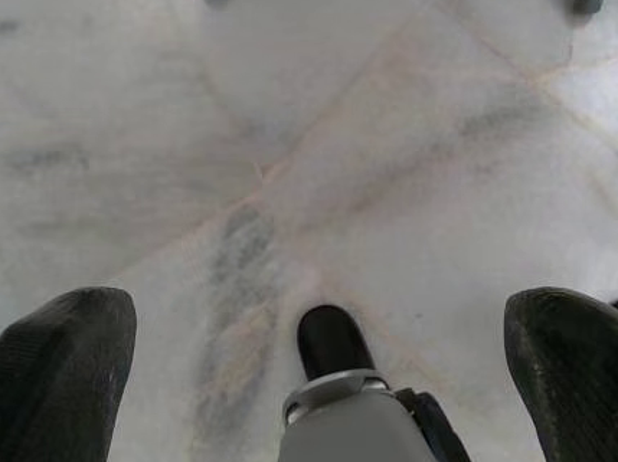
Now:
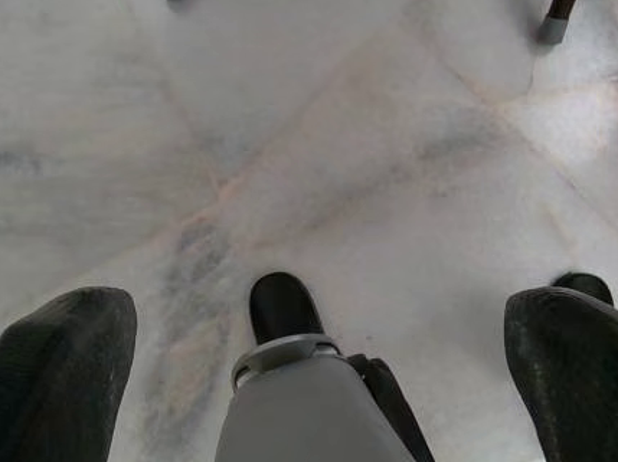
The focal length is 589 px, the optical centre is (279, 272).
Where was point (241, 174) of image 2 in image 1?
[283, 160]
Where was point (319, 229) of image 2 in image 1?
[363, 210]
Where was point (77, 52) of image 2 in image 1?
[120, 51]
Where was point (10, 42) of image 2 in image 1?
[57, 46]
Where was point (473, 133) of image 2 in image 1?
[513, 106]
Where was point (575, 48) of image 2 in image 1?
[614, 15]
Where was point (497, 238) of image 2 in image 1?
[544, 210]
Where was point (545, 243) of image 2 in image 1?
[594, 213]
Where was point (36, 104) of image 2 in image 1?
[83, 103]
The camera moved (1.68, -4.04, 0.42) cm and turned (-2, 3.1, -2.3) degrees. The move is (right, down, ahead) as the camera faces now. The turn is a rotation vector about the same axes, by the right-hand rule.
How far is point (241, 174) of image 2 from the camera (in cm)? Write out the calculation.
In image 1: (283, 160)
Lens distortion: small
Corrected for the turn = (283, 160) rotated by (2, -3.1, 2.3) degrees = (256, 138)
Disparity in y = 138 - 174 = -36 px
Pixels from centre = 138 - 272 = -134 px
Depth = (focal length * move down - pixels from centre * move ahead) / disparity = (589 * (-4.04) - (-134) * 0.42) / (-36) = (-2379.56 - (-56.28)) / (-36) = -2323.28 / (-36) = 64.5 cm
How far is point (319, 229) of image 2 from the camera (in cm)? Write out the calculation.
In image 1: (363, 210)
Lens distortion: small
Corrected for the turn = (363, 210) rotated by (2, -3.1, 2.3) degrees = (334, 192)
Disparity in y = 192 - 229 = -37 px
Pixels from centre = 192 - 272 = -80 px
Depth = (focal length * move down - pixels from centre * move ahead) / disparity = (589 * (-4.04) - (-80) * 0.42) / (-37) = (-2379.56 - (-33.6)) / (-37) = -2345.96 / (-37) = 63.4 cm
